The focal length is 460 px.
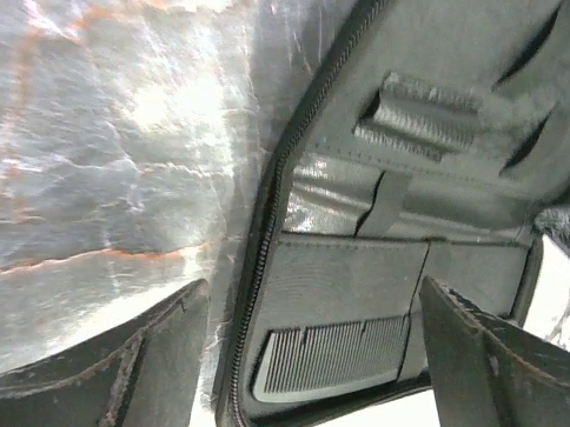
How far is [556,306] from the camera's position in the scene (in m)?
0.367

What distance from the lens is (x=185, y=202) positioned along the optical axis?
15.2 cm

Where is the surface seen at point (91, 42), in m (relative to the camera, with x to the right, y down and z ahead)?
(-0.049, -0.044, 0.124)

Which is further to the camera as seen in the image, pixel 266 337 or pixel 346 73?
pixel 266 337

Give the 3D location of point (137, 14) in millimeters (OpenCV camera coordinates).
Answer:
(-39, -53, 127)

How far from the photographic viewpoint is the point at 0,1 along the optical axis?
111mm

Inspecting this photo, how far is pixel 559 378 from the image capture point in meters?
0.069

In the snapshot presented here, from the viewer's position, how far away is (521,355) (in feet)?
0.266

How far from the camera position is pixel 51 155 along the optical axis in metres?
0.126

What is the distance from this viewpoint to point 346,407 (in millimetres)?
213

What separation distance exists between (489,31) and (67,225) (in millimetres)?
149

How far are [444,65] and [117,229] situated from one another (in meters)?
0.121

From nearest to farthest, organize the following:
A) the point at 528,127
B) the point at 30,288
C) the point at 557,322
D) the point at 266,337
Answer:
the point at 30,288, the point at 266,337, the point at 528,127, the point at 557,322

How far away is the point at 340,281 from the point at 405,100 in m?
0.077

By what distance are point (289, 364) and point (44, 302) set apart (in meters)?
0.092

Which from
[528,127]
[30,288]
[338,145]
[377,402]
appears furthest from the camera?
[377,402]

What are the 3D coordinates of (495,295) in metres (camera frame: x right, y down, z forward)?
(0.132, 0.052, 0.278)

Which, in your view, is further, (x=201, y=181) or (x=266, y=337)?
(x=266, y=337)

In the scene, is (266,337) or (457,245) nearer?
(266,337)

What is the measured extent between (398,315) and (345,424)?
0.072 metres

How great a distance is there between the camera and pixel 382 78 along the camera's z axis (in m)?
0.149

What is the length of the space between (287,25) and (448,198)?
0.362 ft

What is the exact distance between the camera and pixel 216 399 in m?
0.184
